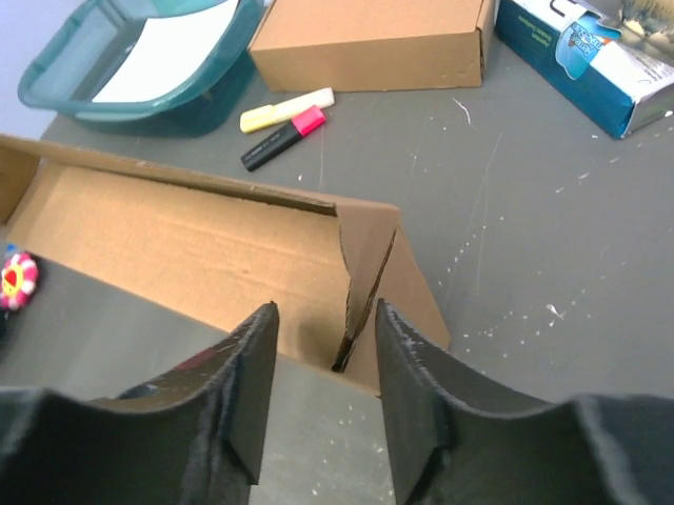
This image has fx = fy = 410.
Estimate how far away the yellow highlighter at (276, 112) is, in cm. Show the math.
Physical span ≈ 11.7 cm
Endpoints: (240, 124), (333, 94)
Span in pixels = √((333 - 240)² + (124 - 94)²) = 98 px
Depth = focal length × physical span / span in pixels = 410 × 11.7 / 98 = 48.9 cm
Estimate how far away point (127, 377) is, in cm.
39.9
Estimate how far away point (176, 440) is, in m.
0.05
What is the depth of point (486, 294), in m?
0.32
